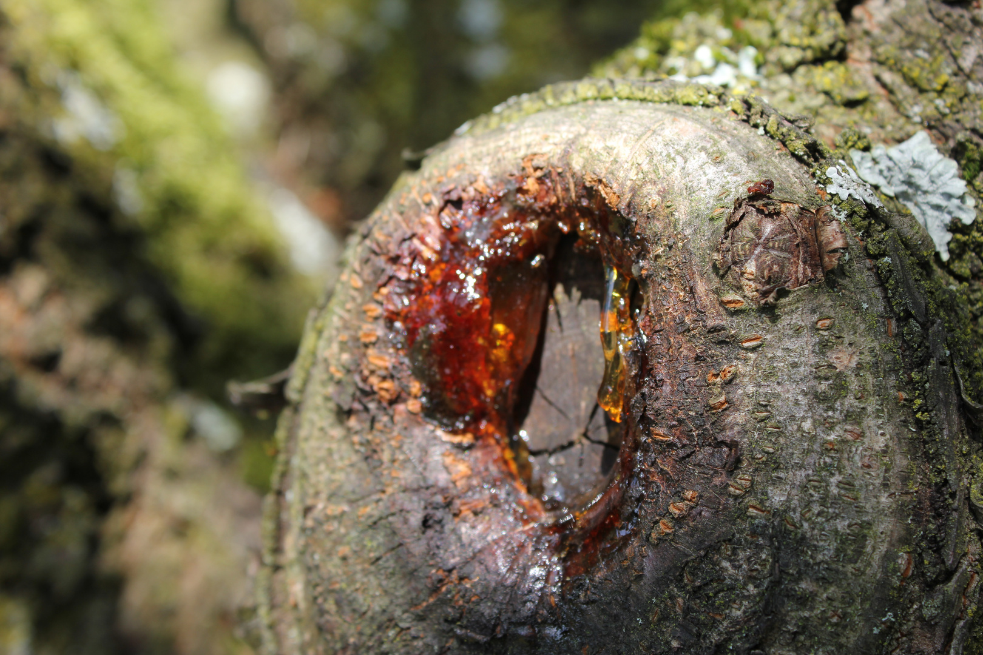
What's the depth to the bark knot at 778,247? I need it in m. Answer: Estimated at 0.073 m.
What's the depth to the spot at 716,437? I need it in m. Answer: Estimated at 0.074 m.
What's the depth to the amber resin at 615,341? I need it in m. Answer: Estimated at 0.088 m.
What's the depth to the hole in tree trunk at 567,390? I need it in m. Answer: Estimated at 0.099 m.
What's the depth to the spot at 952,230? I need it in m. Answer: Estimated at 0.085 m.
